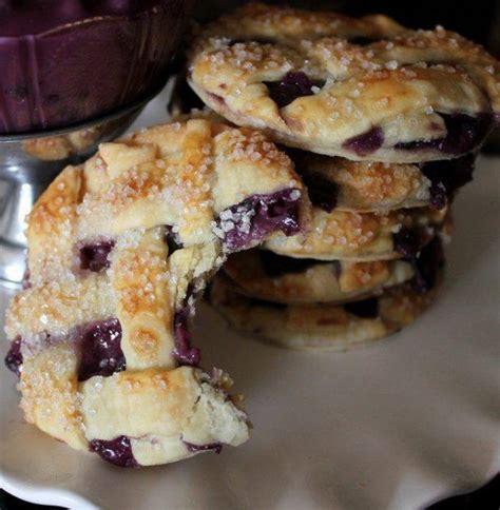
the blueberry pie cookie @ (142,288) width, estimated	72 millimetres
